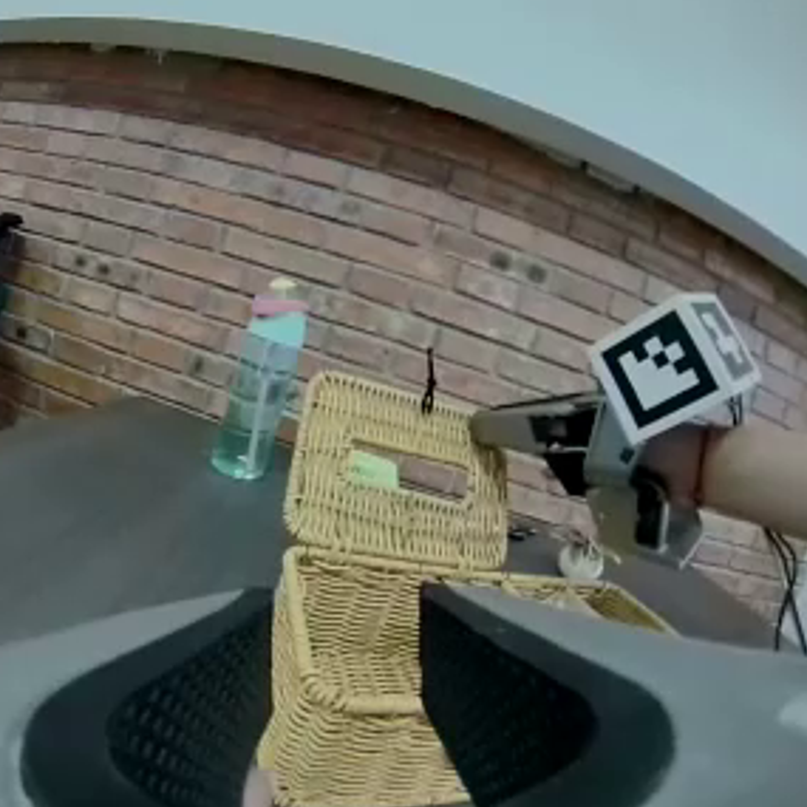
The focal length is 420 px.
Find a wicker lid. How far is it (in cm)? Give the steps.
Location: (338, 508)
Edge pixels: (390, 556), (418, 394)
Size in pixels = √((418 - 390)² + (556 - 394)²) = 164 px
Actual size ≈ 12.7 cm
Depth = focal length × actual size / size in pixels = 420 × 12.7 / 164 = 32.5 cm
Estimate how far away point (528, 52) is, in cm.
59.0
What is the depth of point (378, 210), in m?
0.755
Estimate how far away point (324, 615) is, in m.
0.279
